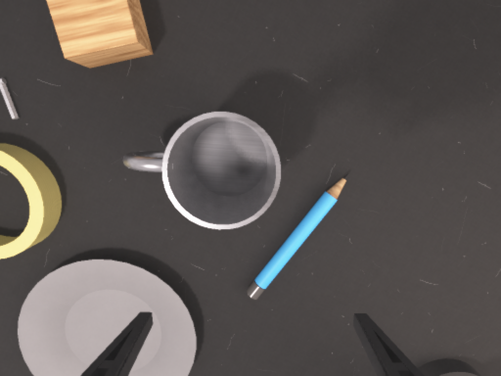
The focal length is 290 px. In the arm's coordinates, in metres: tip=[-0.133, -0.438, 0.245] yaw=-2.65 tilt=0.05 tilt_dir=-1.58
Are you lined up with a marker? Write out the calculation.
Marker: at (296, 239)
Going straight down, the gripper lands at: (248, 204)
Error right in the picture ≈ 0.043 m
Error up in the picture ≈ -0.028 m
Picture right, in the arm's axes = (cos(yaw), sin(yaw)) = (cos(-2.65), sin(-2.65)) = (-0.882, -0.472)
Picture up, in the arm's axes = (-sin(yaw), cos(yaw)) = (0.472, -0.882)
Move = error right · picture right + error up · picture up = 0.043 · (-0.882, -0.472) + (-0.028) · (0.472, -0.882) = (-0.051, 0.004) m
Goal = tip + move = (-0.133, -0.438) + (-0.051, 0.004) = (-0.184, -0.434) m
Distance to move = √((-0.051)² + 0.004²) = 0.051 m
Lined up (within 0.02 m)? 0.051 ≥ 0.02, so no
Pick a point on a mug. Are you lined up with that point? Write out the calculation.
Mug: at (216, 169)
Going straight down, the gripper lands at: (248, 204)
Error right in the picture ≈ -0.029 m
Error up in the picture ≈ 0.033 m
Picture right, in the arm's axes = (cos(yaw), sin(yaw)) = (cos(-2.65), sin(-2.65)) = (-0.882, -0.472)
Picture up, in the arm's axes = (-sin(yaw), cos(yaw)) = (0.472, -0.882)
Move = error right · picture right + error up · picture up = -0.029 · (-0.882, -0.472) + 0.033 · (0.472, -0.882) = (0.041, -0.015) m
Goal = tip + move = (-0.133, -0.438) + (0.041, -0.015) = (-0.092, -0.453) m
Distance to move = √(0.041² + (-0.015)²) = 0.044 m
Lined up (within 0.02 m)? 0.044 ≥ 0.02, so no
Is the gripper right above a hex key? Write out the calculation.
Hex key: at (8, 99)
Going straight down, the gripper lands at: (248, 204)
Error right in the picture ≈ -0.203 m
Error up in the picture ≈ 0.093 m
Picture right, in the arm's axes = (cos(yaw), sin(yaw)) = (cos(-2.65), sin(-2.65)) = (-0.882, -0.472)
Picture up, in the arm's axes = (-sin(yaw), cos(yaw)) = (0.472, -0.882)
Move = error right · picture right + error up · picture up = -0.203 · (-0.882, -0.472) + 0.093 · (0.472, -0.882) = (0.223, 0.014) m
Goal = tip + move = (-0.133, -0.438) + (0.223, 0.014) = (0.090, -0.424) m
Distance to move = √(0.223² + 0.014²) = 0.223 m
Lined up (within 0.02 m)? 0.223 ≥ 0.02, so no
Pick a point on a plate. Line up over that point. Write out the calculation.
Plate: at (97, 314)
Going straight down, the gripper lands at: (248, 204)
Error right in the picture ≈ -0.149 m
Error up in the picture ≈ -0.111 m
Picture right, in the arm's axes = (cos(yaw), sin(yaw)) = (cos(-2.65), sin(-2.65)) = (-0.882, -0.472)
Picture up, in the arm's axes = (-sin(yaw), cos(yaw)) = (0.472, -0.882)
Move = error right · picture right + error up · picture up = -0.149 · (-0.882, -0.472) + (-0.111) · (0.472, -0.882) = (0.079, 0.168) m
Goal = tip + move = (-0.133, -0.438) + (0.079, 0.168) = (-0.054, -0.270) m
Distance to move = √(0.079² + 0.168²) = 0.186 m
Lined up already (within 0.02 m)? 0.186 ≥ 0.02, so no
